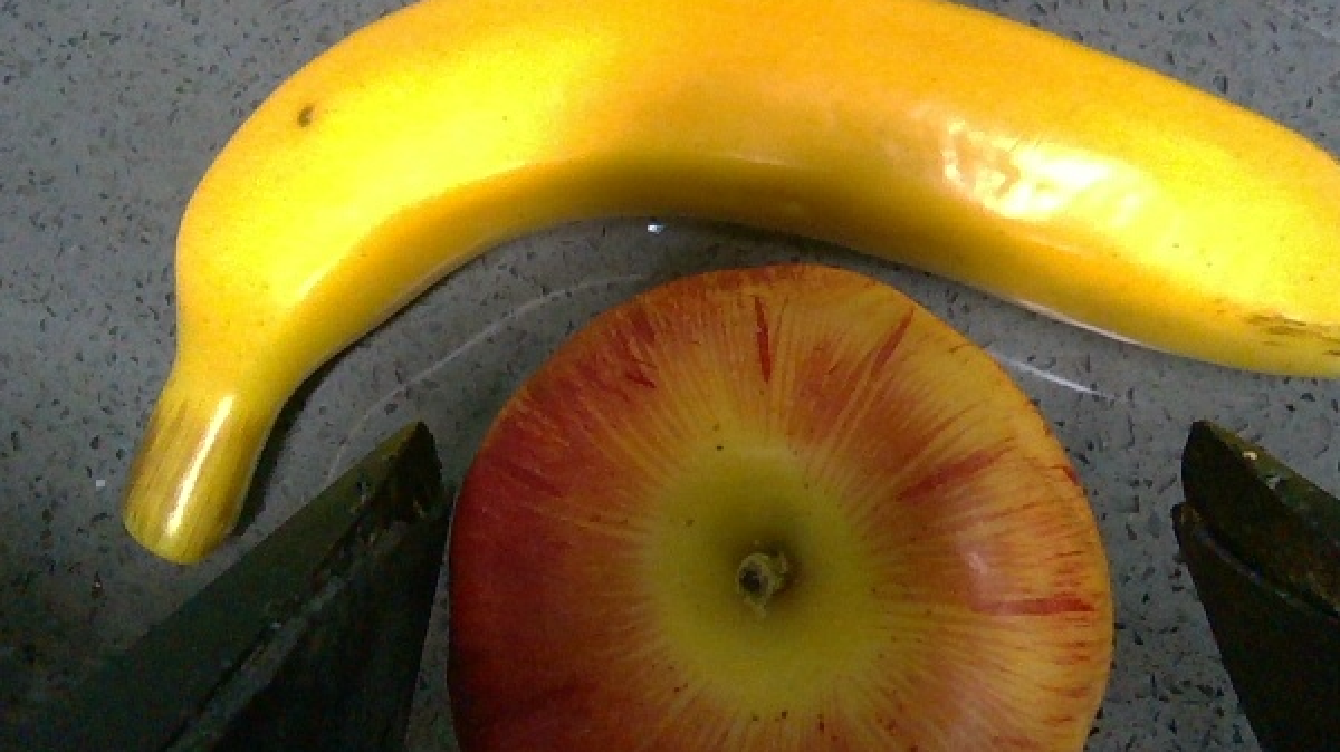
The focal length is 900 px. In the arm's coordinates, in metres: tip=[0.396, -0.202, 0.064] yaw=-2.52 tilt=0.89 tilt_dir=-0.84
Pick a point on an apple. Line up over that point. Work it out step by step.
Apple: pixel (771, 527)
Spot straight below the gripper: (792, 437)
Offset right in the image ~ -0.002 m
Offset up in the image ~ -0.011 m
Image right, in the arm's axes = (cos(yaw), sin(yaw)) = (cos(-2.52), sin(-2.52)) = (-0.813, -0.582)
Image up, in the arm's axes = (-sin(yaw), cos(yaw)) = (0.582, -0.813)
Move = offset right * image right + offset up * image up = -0.002 * (-0.813, -0.582) + (-0.011) * (0.582, -0.813) = (-0.005, 0.010) m
New position = tip + move = (0.396, -0.202) + (-0.005, 0.010) = (0.391, -0.192) m
Length of the move = sqrt((-0.005)**2 + 0.010**2) = 0.011 m
Lined up already (within 0.02 m)? 0.011 < 0.02, so yes
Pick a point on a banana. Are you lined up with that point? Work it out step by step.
Banana: pixel (905, 126)
Spot straight below the gripper: (792, 437)
Offset right in the image ~ 0.016 m
Offset up in the image ~ 0.044 m
Image right, in the arm's axes = (cos(yaw), sin(yaw)) = (cos(-2.52), sin(-2.52)) = (-0.813, -0.582)
Image up, in the arm's axes = (-sin(yaw), cos(yaw)) = (0.582, -0.813)
Move = offset right * image right + offset up * image up = 0.016 * (-0.813, -0.582) + 0.044 * (0.582, -0.813) = (0.013, -0.045) m
New position = tip + move = (0.396, -0.202) + (0.013, -0.045) = (0.409, -0.247) m
Length of the move = sqrt(0.013**2 + (-0.045)**2) = 0.047 m
Lined up (within 0.02 m)? 0.047 >= 0.02, so no
